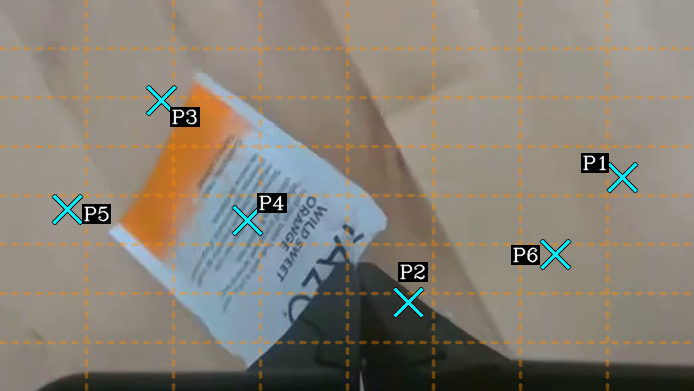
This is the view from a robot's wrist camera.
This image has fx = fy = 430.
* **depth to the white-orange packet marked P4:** 123 mm
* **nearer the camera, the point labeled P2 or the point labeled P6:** the point labeled P2
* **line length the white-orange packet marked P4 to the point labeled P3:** 55 mm
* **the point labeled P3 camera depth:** 142 mm
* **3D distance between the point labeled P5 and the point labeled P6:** 170 mm
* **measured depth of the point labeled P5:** 141 mm
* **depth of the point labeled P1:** 156 mm
